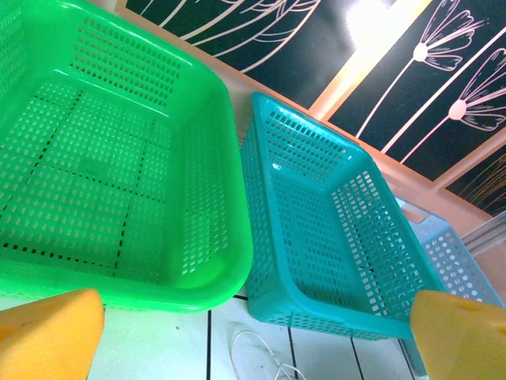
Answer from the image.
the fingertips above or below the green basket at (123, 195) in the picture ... Below
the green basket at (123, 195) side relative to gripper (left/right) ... Left
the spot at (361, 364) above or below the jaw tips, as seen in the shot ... Below
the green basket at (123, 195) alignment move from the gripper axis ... Left 0.144 m, then down 0.085 m
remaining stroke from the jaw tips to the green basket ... 0.236 m
